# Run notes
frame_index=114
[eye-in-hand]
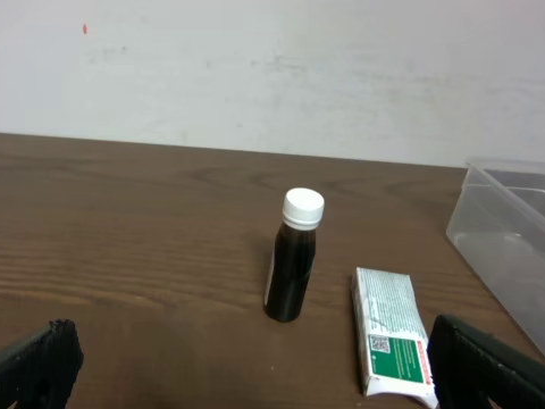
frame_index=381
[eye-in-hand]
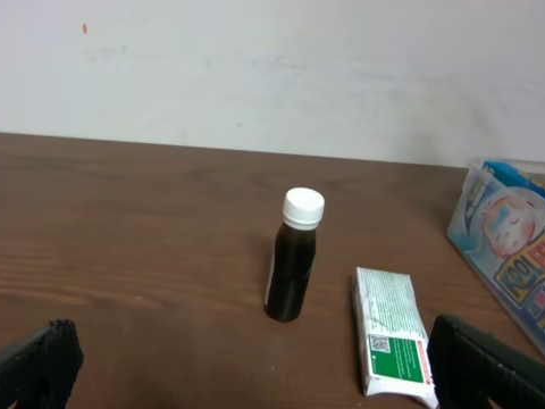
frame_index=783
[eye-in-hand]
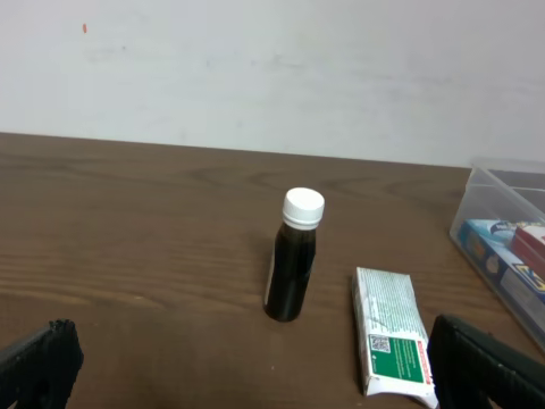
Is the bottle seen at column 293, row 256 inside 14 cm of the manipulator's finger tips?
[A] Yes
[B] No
[B] No
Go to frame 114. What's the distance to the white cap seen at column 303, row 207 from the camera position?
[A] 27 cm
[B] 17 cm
[A] 27 cm
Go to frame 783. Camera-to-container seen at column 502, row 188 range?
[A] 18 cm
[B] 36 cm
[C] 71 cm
[B] 36 cm
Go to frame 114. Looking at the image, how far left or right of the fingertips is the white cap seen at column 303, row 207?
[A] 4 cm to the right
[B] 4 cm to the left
[A] 4 cm to the right
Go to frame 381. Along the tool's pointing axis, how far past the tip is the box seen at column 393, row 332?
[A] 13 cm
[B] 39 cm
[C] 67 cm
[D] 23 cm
[A] 13 cm
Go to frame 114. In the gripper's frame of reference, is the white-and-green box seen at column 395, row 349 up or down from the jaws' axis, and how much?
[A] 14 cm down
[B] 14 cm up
[A] 14 cm down
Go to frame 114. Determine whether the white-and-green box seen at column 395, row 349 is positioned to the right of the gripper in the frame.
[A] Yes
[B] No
[A] Yes
